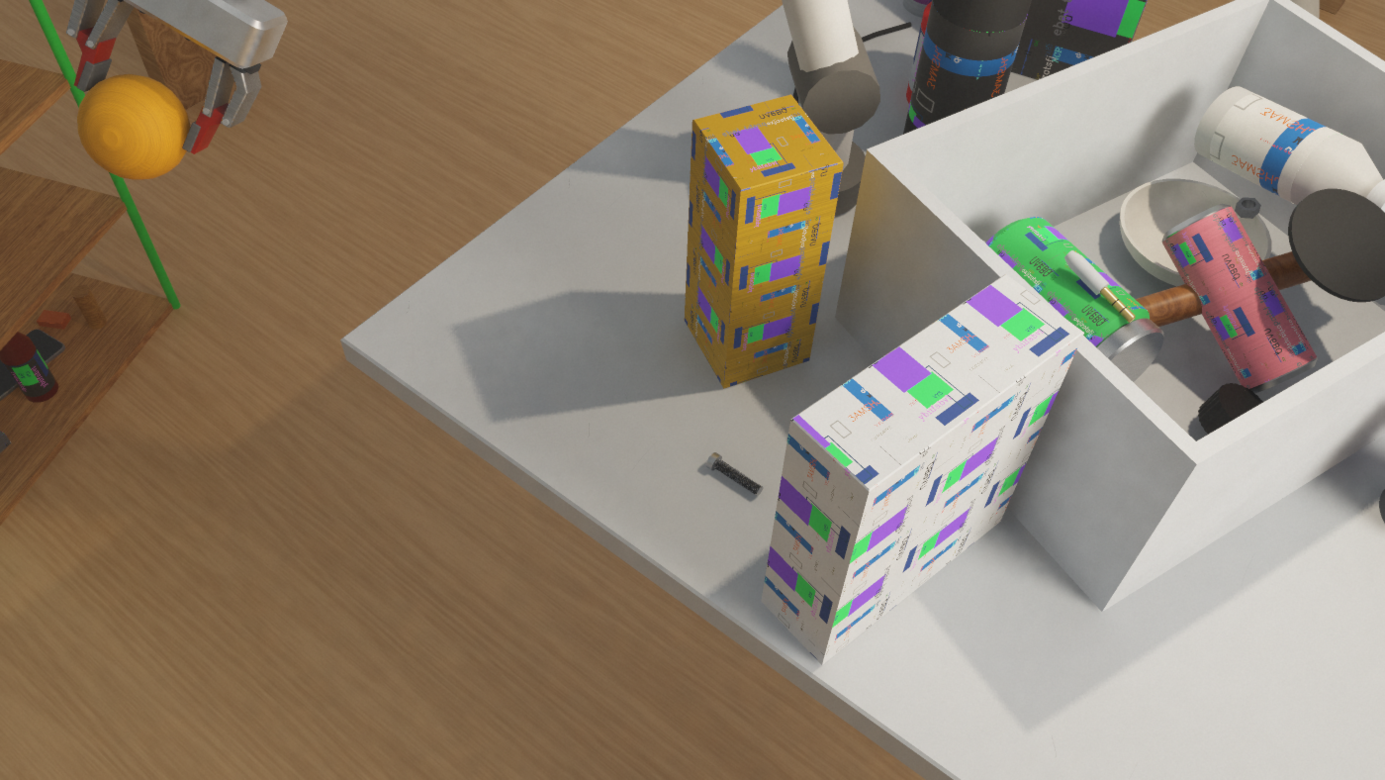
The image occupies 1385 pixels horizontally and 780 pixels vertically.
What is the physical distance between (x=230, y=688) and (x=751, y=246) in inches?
48.17

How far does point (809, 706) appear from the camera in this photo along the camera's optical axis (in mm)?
1658

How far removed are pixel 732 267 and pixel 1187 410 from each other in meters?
0.370

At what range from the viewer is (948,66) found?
0.952m

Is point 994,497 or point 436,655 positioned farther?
point 436,655

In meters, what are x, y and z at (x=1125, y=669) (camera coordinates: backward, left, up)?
(-0.750, -0.276, -0.178)

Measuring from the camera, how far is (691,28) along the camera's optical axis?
8.691 ft

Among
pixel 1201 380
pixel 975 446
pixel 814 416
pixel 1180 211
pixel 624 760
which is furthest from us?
pixel 624 760

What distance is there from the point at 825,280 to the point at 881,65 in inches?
11.69

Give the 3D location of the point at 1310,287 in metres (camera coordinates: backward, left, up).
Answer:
(-0.963, -0.506, 0.084)

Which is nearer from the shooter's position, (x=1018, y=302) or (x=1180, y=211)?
(x=1018, y=302)

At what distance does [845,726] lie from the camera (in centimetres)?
164.2

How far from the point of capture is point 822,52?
88.4 cm

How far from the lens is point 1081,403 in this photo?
2.318ft

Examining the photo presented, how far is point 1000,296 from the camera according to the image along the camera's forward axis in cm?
67.4

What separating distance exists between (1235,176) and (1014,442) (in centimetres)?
47.2

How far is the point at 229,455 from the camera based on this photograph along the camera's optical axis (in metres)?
1.890
